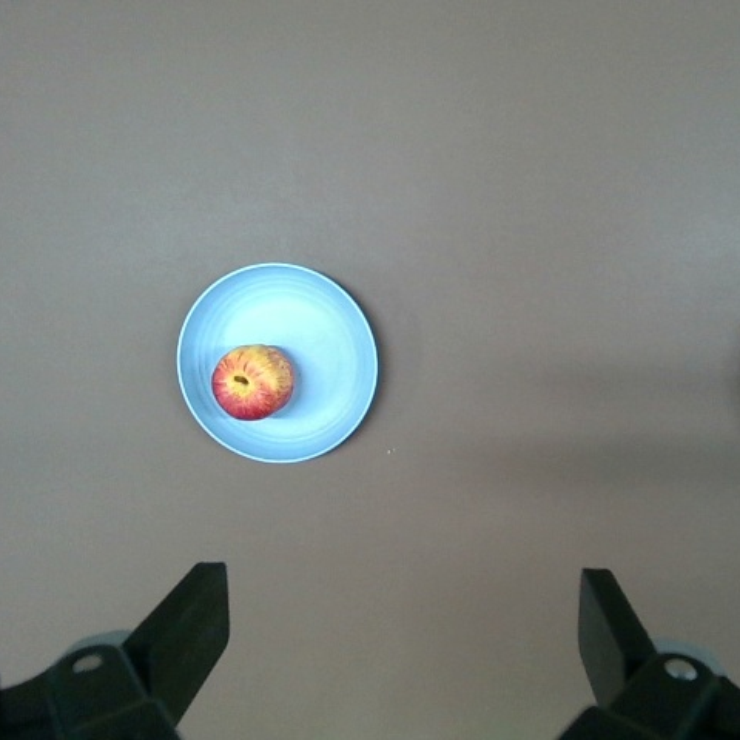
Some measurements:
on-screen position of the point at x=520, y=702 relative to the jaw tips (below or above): Below
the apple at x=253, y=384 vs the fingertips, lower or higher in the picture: Higher
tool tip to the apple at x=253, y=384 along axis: 38.7 cm
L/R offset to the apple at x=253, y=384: Left 16.4 cm
